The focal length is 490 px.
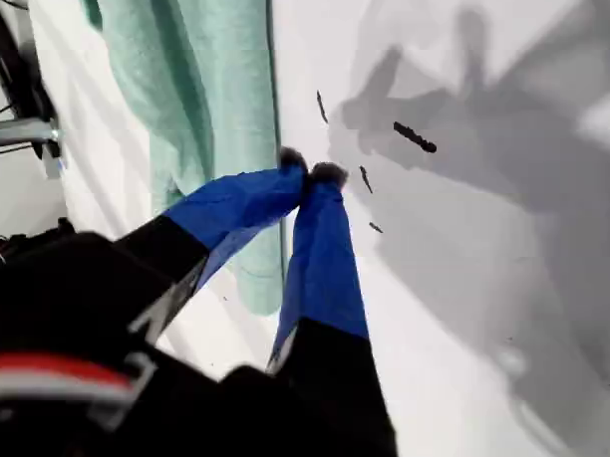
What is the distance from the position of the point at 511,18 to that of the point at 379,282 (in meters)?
0.113

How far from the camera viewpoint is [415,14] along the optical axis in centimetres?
15.3

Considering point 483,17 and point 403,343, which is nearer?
point 483,17

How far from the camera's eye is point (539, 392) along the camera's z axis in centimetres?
16.0

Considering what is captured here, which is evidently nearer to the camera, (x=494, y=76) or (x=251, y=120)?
(x=494, y=76)

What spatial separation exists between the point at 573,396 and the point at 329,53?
144 millimetres

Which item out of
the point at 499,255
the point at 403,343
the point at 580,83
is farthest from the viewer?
the point at 403,343

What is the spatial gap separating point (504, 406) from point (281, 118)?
0.151m

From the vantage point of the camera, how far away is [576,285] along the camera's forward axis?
138 millimetres

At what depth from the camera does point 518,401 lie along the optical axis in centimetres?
16.8

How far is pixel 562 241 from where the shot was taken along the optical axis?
0.451 ft

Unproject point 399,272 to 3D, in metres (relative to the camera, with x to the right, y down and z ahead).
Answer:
(0.038, 0.018, 0.196)

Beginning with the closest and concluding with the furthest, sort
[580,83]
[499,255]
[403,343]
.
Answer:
[580,83] < [499,255] < [403,343]

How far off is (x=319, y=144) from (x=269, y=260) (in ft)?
0.275

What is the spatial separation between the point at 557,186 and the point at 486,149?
23mm

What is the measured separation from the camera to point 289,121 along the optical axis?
0.735ft

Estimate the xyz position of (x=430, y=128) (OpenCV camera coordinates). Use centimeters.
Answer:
(4.1, -3.3, 16.2)

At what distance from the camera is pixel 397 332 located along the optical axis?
0.684ft

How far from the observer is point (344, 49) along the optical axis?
18.2cm

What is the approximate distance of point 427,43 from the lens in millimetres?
152

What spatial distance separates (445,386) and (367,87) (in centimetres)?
12.0

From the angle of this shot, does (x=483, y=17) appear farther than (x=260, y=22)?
No

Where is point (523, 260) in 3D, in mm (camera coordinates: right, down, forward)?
(66, 10, 149)
